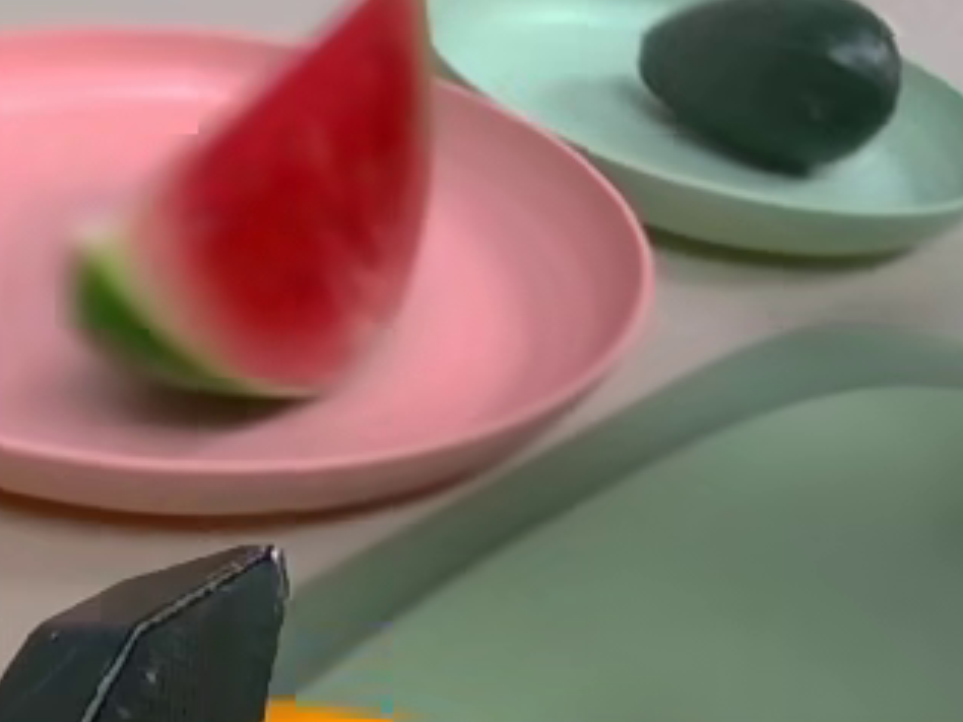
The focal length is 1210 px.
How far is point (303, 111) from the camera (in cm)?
23.2
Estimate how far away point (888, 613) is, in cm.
22.7
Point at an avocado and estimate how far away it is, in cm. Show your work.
Location: (781, 71)
Edge pixels: (644, 79), (900, 79)
Size in the image = 900 - 644 = 256 px
Real size ≈ 8.4 cm
Depth = focal length · real size / size in the image = 1210 · 8.4 / 256 = 39.7 cm
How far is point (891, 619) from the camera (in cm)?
22.6
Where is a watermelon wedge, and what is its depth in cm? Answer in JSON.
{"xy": [260, 269], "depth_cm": 22.6}
